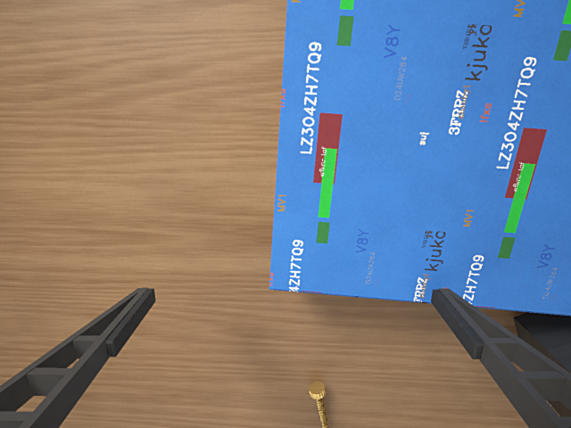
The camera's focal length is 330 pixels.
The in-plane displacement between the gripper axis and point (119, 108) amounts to 6 cm to the left and 6 cm up.
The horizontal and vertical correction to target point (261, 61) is 1 cm to the left and 7 cm up.
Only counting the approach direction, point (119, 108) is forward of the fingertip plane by 3 cm.
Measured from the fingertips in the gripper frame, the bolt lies 1 cm to the right, 6 cm down and 2 cm forward.
